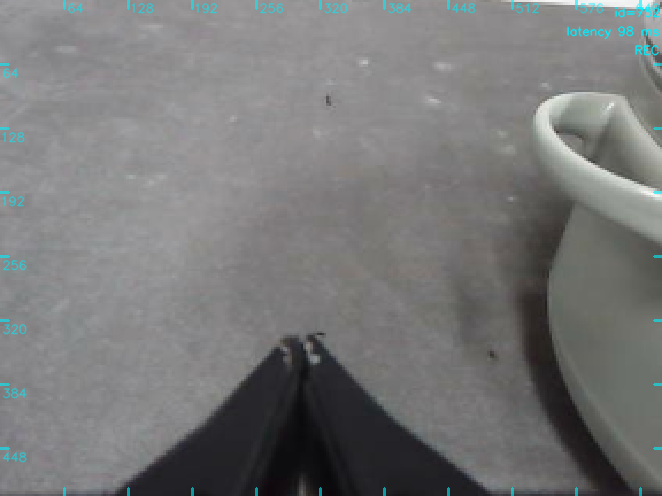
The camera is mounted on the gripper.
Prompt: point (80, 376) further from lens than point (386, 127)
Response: nope

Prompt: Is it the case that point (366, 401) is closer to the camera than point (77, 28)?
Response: yep

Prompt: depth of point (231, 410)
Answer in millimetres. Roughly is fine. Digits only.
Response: 100

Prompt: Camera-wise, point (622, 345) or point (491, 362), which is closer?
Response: point (622, 345)

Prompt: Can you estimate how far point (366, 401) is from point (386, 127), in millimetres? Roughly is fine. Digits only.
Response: 389

